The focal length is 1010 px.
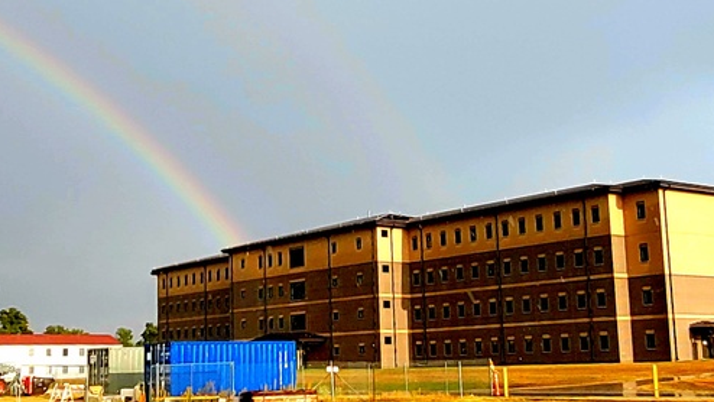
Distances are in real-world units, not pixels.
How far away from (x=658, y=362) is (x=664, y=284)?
630 centimetres

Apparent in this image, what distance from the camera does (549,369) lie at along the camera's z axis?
255ft

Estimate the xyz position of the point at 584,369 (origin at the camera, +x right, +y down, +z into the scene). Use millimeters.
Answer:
(16582, 12337, 75169)

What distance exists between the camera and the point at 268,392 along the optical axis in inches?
1901

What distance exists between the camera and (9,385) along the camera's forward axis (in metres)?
70.9

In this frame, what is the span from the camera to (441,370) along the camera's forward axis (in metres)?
55.2

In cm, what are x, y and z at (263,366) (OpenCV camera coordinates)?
(-563, 995, 6061)

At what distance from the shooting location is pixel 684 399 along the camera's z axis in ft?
139

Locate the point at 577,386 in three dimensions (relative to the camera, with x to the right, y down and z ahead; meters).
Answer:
(12.24, 10.38, 57.31)

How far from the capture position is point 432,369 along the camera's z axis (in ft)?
184

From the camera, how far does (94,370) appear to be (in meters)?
61.2

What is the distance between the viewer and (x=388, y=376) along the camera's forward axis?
60459mm

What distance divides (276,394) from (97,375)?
1792 centimetres

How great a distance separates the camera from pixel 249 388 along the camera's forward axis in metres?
59.1
